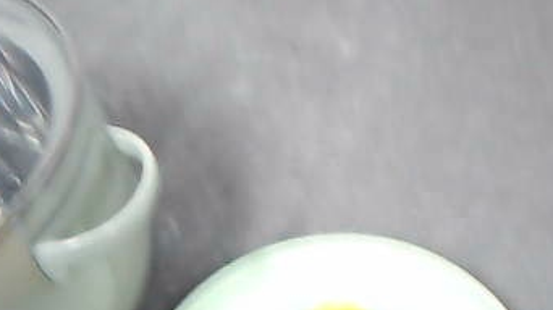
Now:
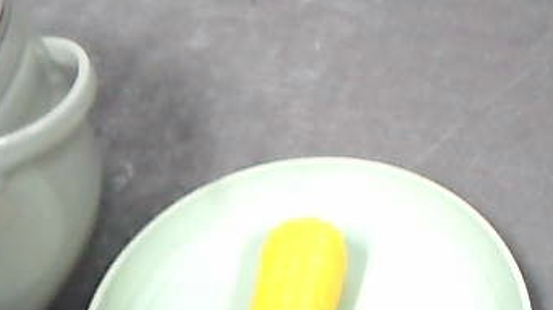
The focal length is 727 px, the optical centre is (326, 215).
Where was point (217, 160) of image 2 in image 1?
[256, 221]
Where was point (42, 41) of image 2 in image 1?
[108, 129]
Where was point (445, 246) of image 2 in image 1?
out of view
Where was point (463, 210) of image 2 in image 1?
[491, 302]
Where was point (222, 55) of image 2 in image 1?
[263, 105]
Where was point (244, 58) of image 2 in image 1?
[285, 111]
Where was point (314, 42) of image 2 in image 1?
[353, 99]
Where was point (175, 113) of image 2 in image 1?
[216, 165]
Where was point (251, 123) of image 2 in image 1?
[289, 182]
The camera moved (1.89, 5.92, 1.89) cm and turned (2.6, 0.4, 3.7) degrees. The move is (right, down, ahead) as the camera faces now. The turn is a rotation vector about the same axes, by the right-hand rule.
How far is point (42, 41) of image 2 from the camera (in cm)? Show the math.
Same point in image 1: (108, 129)
Lens distortion: small
Corrected for the turn = (108, 129) rotated by (-2.6, -0.4, -3.7) degrees = (99, 176)
Shift in y = 176 − 41 = 135 px
Pixels from centre = 176 − 215 = -39 px
Depth = (focal length × move down − pixels from centre × move ahead) ÷ shift = (727 × 5.92 − (-39) × 1.89) ÷ 135 = (4303.84 − (-73.71)) ÷ 135 = 4377.55 ÷ 135 = 32.4 cm
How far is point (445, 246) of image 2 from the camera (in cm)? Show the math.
Same point in image 1: out of view, so can't triangulate
Estimated depth ≈ 36.2 cm
